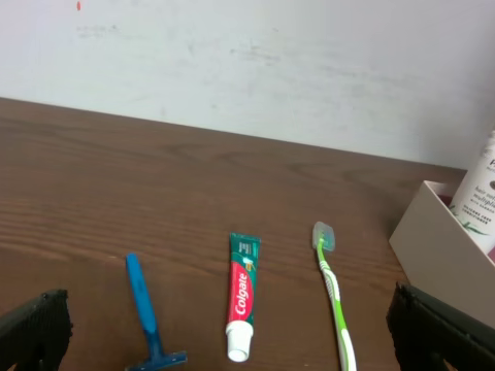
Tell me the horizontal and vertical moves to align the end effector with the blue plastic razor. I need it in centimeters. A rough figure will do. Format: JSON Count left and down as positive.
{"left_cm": 5, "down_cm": 15}

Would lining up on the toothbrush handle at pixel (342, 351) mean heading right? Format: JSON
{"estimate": true}

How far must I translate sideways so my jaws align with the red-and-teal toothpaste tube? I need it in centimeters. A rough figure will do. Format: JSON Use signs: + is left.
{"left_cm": -2}

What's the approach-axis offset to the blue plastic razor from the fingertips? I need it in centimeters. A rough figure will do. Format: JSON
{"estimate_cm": 9}

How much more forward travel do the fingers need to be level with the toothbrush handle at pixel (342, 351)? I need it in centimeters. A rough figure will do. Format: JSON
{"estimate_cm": 11}

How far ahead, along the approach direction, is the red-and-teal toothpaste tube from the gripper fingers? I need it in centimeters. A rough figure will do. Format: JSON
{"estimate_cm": 22}

